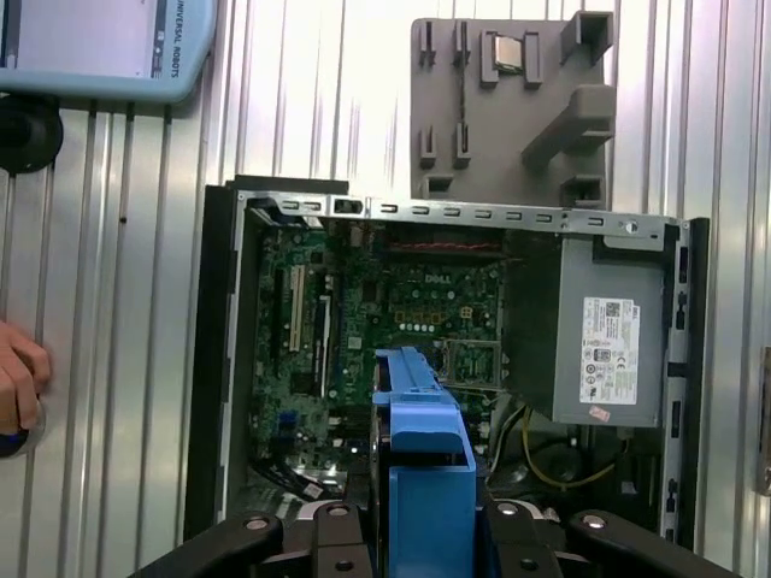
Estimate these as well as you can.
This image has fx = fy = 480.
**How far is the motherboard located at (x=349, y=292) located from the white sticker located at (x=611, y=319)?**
24.6 cm

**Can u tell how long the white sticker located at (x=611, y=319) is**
7.7 cm

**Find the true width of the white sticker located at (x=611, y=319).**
4.1 cm

